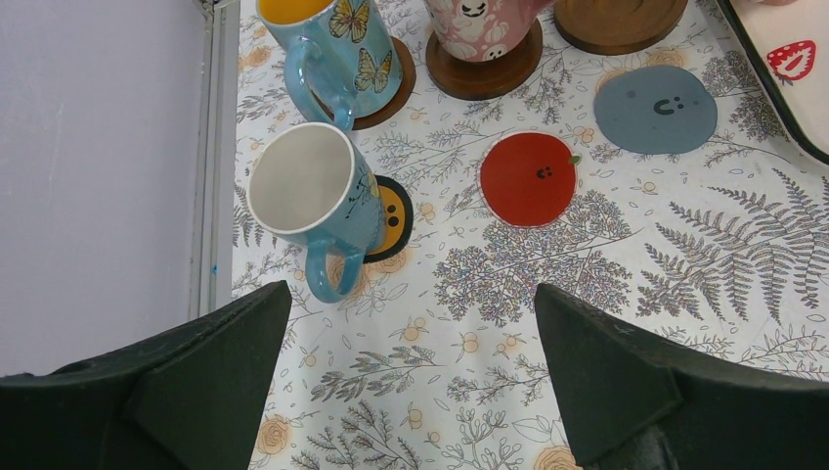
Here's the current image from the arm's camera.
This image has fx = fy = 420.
Figure out whether the dark brown coaster near (483, 77) lies left or right of the hand.
right

Left of the end effector or right of it, where's the white-and-blue cup?
left

Based on this wrist cam shot, is the grey-blue coaster near (656, 109) left of where the TCP is now?
nope

Current distance from fingertips to the red coaster near (529, 178)?
23.0 cm

Along the gripper's forward direction, how far do the fingertips have left to the grey-blue coaster near (656, 109)?
21.5 cm

